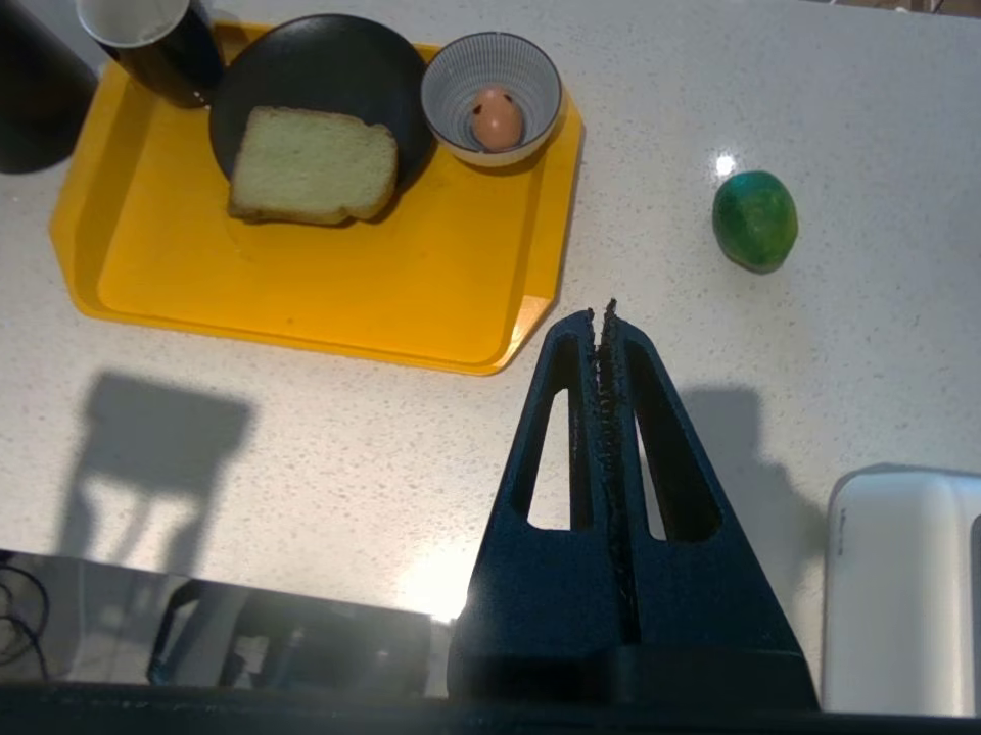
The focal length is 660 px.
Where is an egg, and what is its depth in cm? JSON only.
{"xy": [499, 118], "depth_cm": 55.0}
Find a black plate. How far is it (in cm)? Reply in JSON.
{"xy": [330, 64], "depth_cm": 59.8}
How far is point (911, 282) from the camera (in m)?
0.56
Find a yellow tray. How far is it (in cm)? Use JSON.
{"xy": [421, 287], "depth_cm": 56.4}
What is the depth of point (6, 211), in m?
0.59
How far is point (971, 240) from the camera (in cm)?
57.1
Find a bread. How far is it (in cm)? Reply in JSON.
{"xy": [317, 159], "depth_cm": 55.7}
